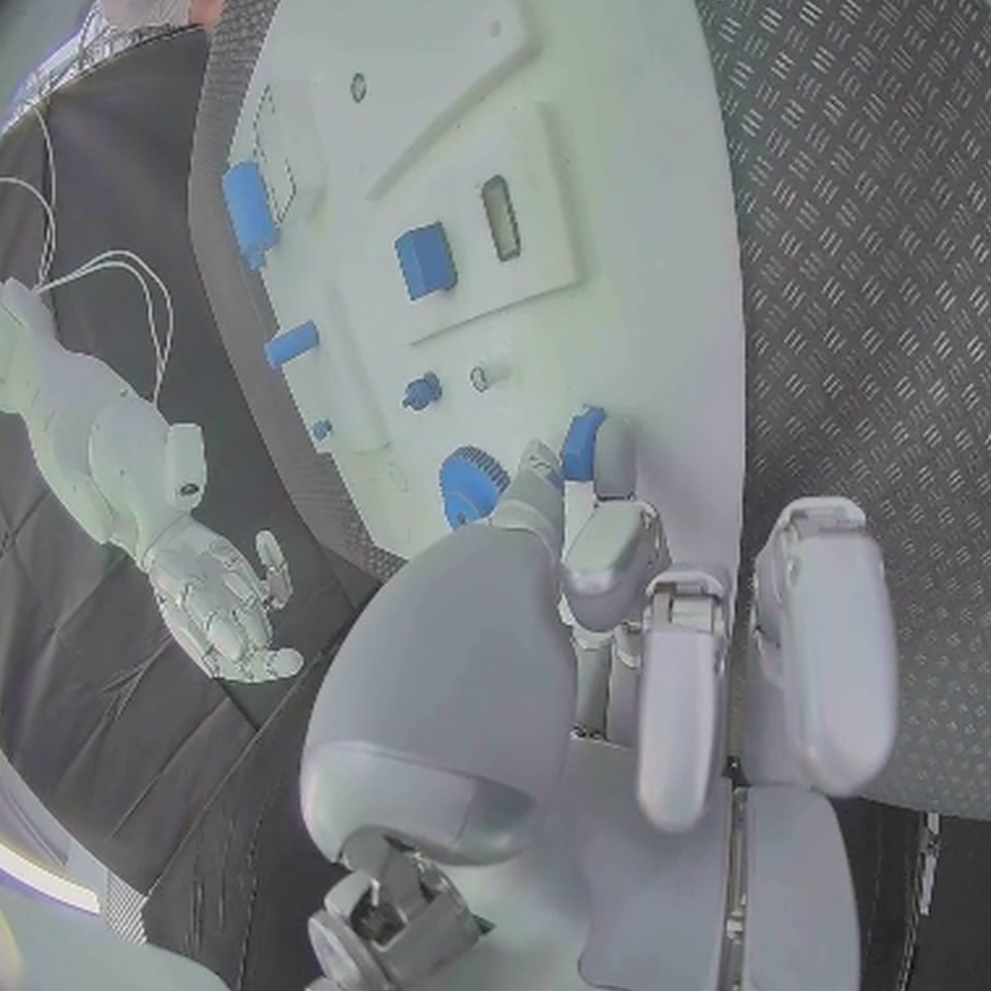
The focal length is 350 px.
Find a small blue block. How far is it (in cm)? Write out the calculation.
Pixel: (427, 265)
Edges: (417, 228), (435, 291)
Apparent size = √((435 − 417)² + (291 − 228)²) = 66 px
Real size ≈ 2.3 cm
Distance = focal length × real size / apparent size = 350 × 2.3 / 66 = 12.2 cm
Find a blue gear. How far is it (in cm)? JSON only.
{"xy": [471, 482], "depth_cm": 18.9}
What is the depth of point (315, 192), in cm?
14.7
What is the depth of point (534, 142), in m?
0.090
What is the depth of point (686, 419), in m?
0.119
